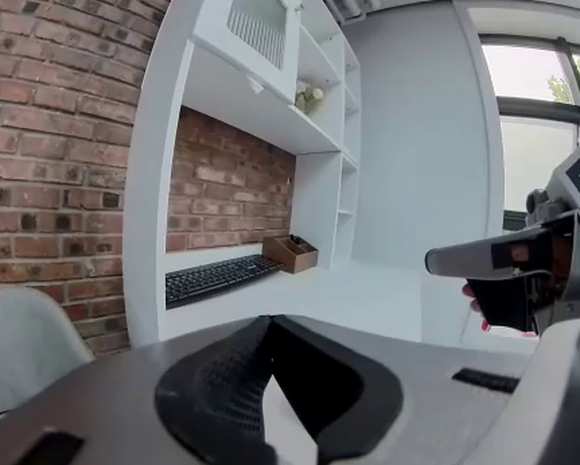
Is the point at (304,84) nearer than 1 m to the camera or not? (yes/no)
yes
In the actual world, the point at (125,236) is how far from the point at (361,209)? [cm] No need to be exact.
about 105 cm
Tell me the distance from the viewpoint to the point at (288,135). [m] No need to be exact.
about 0.70 m
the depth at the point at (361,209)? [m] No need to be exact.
about 1.09 m
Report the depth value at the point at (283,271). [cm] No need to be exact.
about 76 cm
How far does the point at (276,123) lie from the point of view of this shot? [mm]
about 594 mm
